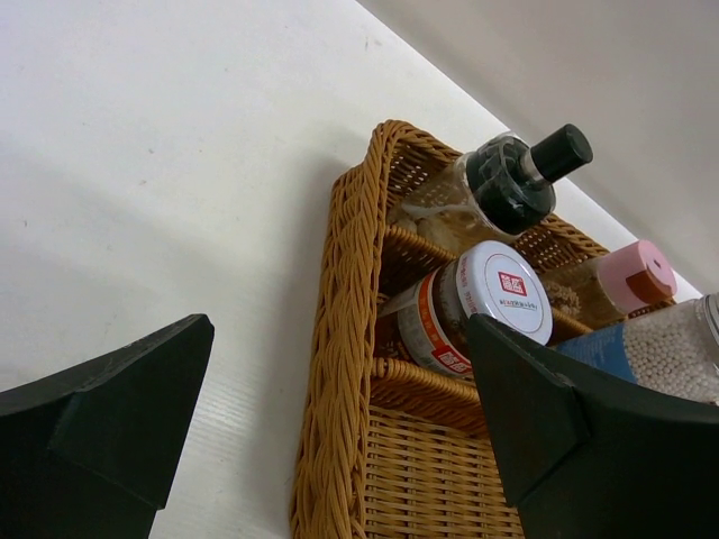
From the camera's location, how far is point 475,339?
0.466 feet

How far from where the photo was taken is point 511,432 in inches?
4.28

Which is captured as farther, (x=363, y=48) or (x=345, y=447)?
(x=363, y=48)

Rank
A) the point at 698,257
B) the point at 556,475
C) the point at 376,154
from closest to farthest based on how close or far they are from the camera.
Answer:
1. the point at 556,475
2. the point at 376,154
3. the point at 698,257

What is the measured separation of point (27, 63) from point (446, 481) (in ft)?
1.131

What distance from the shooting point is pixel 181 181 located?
0.265m

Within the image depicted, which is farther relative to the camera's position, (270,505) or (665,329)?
(665,329)

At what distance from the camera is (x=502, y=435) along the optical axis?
0.380ft

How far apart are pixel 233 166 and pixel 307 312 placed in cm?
11.0

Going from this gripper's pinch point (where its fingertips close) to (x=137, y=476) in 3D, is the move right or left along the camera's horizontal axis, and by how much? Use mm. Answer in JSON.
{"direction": "left", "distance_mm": 46}

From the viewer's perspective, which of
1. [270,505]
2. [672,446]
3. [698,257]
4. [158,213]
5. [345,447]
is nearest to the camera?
[672,446]

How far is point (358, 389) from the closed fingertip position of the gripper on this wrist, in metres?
0.059

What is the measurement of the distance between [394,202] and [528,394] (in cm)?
26.7

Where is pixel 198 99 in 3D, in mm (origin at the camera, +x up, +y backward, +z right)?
(121, -299, -105)

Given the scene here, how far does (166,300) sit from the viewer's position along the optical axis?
0.230 meters

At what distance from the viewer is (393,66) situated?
0.466 m

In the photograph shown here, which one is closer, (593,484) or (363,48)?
(593,484)

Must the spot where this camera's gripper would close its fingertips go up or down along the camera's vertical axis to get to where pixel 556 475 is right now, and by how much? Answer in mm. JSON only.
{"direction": "down", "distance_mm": 22}

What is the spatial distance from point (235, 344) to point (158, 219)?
3.27 inches

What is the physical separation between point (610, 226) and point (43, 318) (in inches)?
26.05

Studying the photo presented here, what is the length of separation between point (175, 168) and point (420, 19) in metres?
0.399

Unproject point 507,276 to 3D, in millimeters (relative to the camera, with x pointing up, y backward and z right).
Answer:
(-1, -227, 81)

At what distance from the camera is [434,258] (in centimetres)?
27.9

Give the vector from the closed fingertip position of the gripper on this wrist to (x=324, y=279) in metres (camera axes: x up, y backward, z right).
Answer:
(0.014, -0.134, -0.013)

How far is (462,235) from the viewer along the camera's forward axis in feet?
0.911

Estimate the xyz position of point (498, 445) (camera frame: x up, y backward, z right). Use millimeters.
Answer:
(-47, -119, 40)

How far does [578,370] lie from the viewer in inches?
3.63
